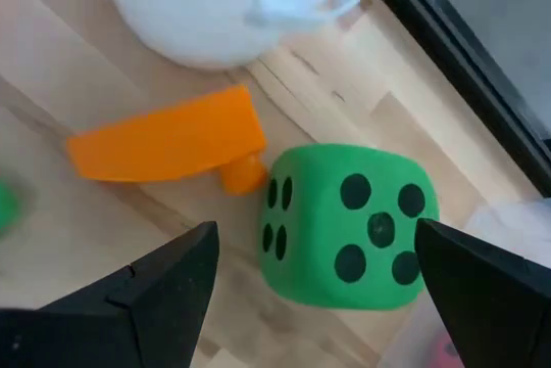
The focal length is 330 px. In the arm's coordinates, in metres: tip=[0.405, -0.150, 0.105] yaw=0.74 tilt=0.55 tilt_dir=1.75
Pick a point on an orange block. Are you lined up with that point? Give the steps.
Orange block: at (167, 137)
Spot straight below the gripper: (269, 229)
Gap right in the picture ≈ -0.054 m
Gap up in the picture ≈ 0.048 m
Picture right, in the arm's axes = (cos(yaw), sin(yaw)) = (cos(0.74), sin(0.74)) = (0.738, 0.674)
Picture up, in the arm's axes = (-sin(yaw), cos(yaw)) = (-0.674, 0.738)
Move = gap right * picture right + gap up * picture up = -0.054 * (0.738, 0.674) + 0.048 * (-0.674, 0.738) = (-0.072, -0.001) m
Goal = tip + move = (0.405, -0.150) + (-0.072, -0.001) = (0.333, -0.151) m
Distance to move = sqrt((-0.072)^2 + (-0.001)^2) = 0.072 m
Lined up (within 0.02 m)? 0.072 >= 0.02, so no
